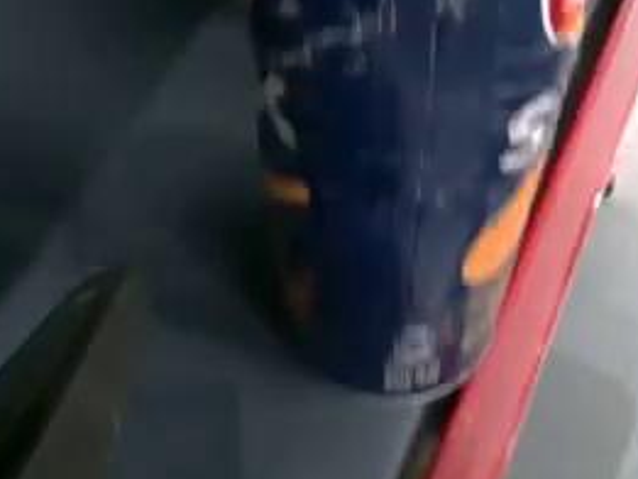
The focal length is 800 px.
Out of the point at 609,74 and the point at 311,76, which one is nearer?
the point at 311,76

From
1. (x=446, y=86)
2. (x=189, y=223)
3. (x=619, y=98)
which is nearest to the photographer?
(x=446, y=86)

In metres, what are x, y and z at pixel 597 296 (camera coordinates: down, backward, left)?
(0.097, -1.312, -0.465)

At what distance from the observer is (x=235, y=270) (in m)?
0.27

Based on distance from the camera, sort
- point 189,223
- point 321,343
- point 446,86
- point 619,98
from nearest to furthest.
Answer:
point 446,86 → point 321,343 → point 189,223 → point 619,98

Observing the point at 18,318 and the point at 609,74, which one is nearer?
the point at 18,318

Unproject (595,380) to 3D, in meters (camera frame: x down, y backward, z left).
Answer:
(0.223, -1.236, -0.439)

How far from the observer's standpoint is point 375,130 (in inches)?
5.95

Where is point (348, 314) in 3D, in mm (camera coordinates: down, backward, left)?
(20, -208, -8)

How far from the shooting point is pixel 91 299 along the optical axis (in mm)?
114

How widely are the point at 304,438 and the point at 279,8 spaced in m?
0.14

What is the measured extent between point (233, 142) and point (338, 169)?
139mm

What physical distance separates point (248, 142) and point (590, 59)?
0.459 ft

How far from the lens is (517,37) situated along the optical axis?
0.443 ft

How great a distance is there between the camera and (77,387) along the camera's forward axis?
9.9cm

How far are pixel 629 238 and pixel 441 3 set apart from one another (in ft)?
4.44

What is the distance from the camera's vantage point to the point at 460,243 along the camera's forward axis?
0.18 m

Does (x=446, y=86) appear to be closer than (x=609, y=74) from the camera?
Yes

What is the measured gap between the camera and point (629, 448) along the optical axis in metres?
1.18

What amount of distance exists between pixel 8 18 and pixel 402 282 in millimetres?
219

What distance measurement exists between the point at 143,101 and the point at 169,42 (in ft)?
0.10

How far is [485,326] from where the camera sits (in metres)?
0.23

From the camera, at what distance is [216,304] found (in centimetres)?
26.2
